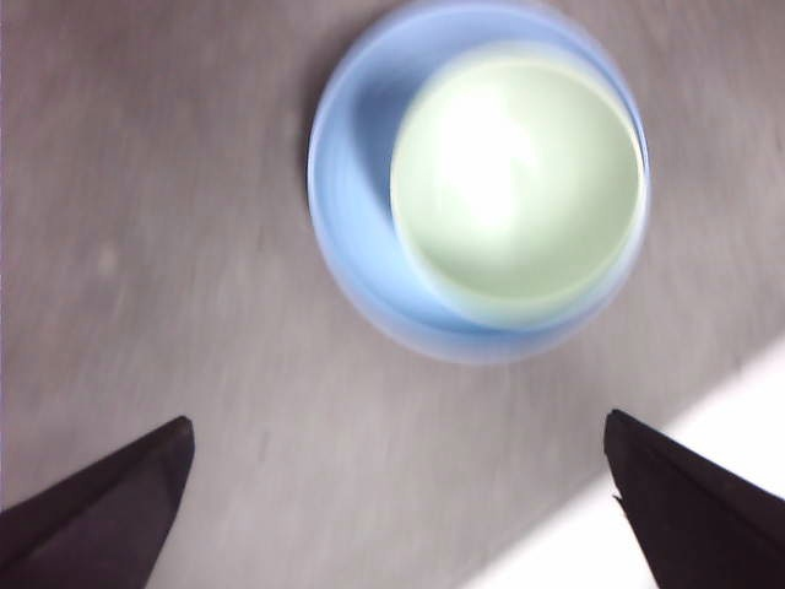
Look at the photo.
The horizontal offset in the image from the tool tip to the bowl at (518, 179) is 2.7 in to the right.
Per the wrist feed, pointing the jaws at the bowl at (518, 179) needs a move up.
Lining up the fingers on the plate at (350, 184) means moving them 1.2 in to the left and 0.8 in up.
